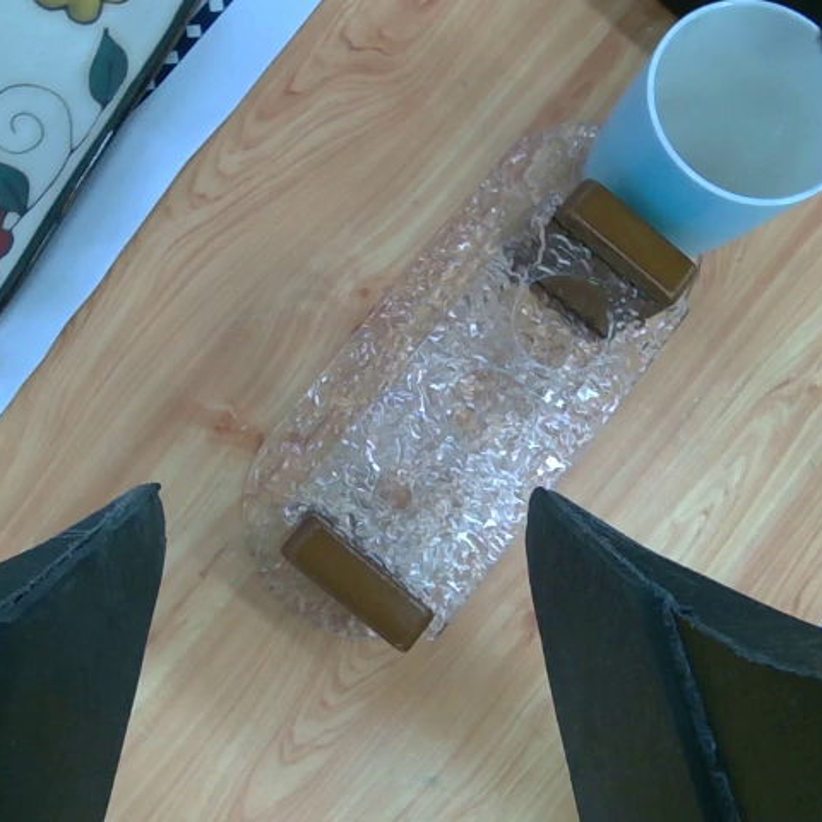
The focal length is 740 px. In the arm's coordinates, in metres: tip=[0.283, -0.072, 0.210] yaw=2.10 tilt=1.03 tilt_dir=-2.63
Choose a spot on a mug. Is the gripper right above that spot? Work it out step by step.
Mug: pixel (744, 127)
Spot straight below the gripper: (332, 513)
Gap right in the image ≈ 0.175 m
Gap up in the image ≈ 0.167 m
Image right, in the arm's axes = (cos(yaw), sin(yaw)) = (cos(2.10), sin(2.10)) = (-0.505, 0.863)
Image up, in the arm's axes = (-sin(yaw), cos(yaw)) = (-0.863, -0.505)
Move = gap right * image right + gap up * image up = 0.175 * (-0.505, 0.863) + 0.167 * (-0.863, -0.505) = (-0.232, 0.067) m
New position = tip + move = (0.283, -0.072) + (-0.232, 0.067) = (0.051, -0.005) m
Length of the move = sqrt((-0.232)^2 + 0.067^2) = 0.241 m
Lined up (within 0.02 m)? 0.241 >= 0.02, so no
